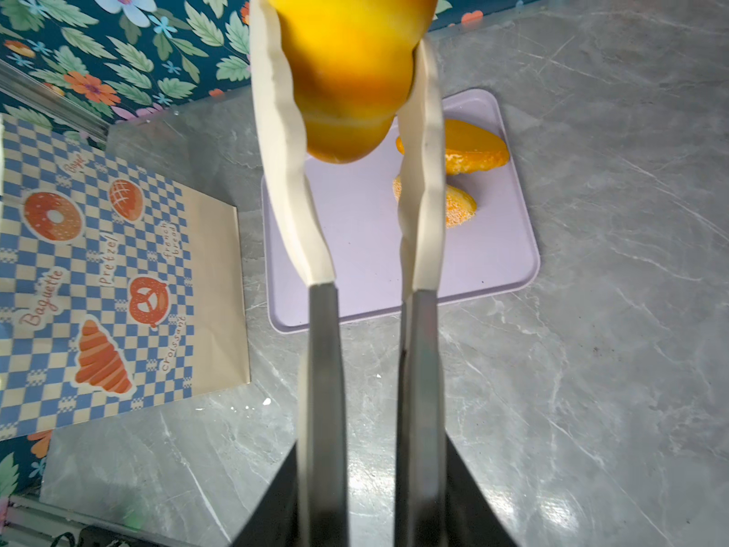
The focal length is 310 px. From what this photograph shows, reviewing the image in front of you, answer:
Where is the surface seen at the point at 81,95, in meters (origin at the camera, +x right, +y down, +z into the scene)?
(-0.604, -0.356, 0.659)

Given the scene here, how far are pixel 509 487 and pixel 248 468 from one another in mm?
347

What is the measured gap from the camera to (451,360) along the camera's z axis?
1.255 ft

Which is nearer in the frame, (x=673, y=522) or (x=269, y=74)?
(x=269, y=74)

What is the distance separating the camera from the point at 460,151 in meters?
0.367

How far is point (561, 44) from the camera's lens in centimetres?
39.9

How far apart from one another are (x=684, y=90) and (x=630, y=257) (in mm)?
200

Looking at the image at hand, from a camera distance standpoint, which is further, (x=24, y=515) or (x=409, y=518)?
(x=24, y=515)

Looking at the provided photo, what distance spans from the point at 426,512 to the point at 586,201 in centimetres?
41.3

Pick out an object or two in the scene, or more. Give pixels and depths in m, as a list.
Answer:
- lilac tray (481,265): 0.386 m
- paper bag (103,265): 0.317 m
- yellow roll (349,71): 0.088 m

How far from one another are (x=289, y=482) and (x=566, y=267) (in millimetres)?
384

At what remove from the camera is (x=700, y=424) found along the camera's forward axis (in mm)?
295

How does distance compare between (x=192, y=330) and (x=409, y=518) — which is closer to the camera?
(x=409, y=518)

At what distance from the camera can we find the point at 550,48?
40.4 centimetres

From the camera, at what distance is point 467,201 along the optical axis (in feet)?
1.177

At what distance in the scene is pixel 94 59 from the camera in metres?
0.567

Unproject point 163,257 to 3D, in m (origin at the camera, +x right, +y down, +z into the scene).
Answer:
(-0.244, -0.019, 0.379)

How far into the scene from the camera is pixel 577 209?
36.1 cm
